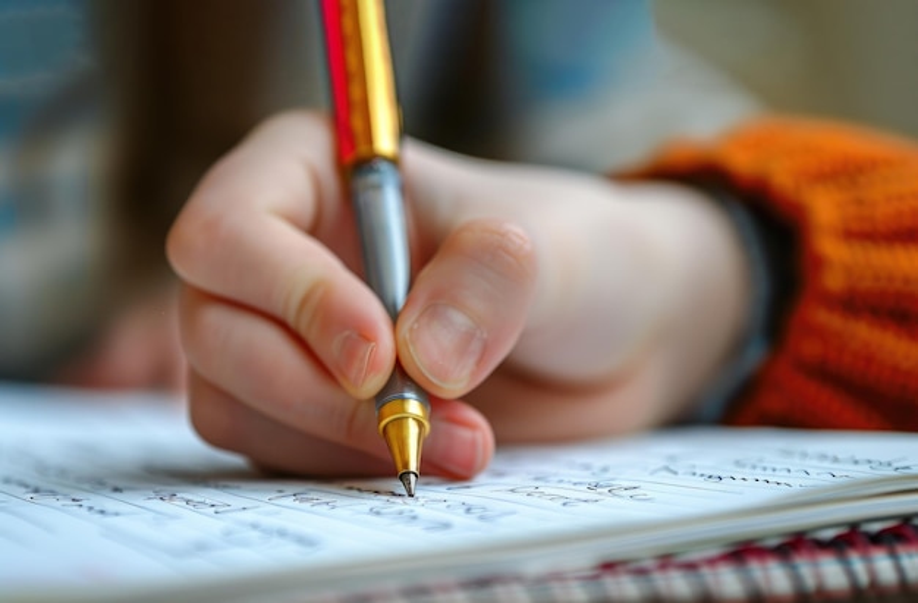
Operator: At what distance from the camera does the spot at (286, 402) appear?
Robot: 24.3 cm
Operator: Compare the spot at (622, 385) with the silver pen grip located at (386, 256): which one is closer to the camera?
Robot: the silver pen grip located at (386, 256)
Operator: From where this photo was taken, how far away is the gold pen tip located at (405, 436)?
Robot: 21.6 cm
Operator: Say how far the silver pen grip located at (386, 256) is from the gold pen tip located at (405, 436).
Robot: 3.5 cm
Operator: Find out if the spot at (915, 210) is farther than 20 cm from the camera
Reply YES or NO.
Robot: YES
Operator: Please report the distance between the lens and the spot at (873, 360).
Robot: 29.9 cm
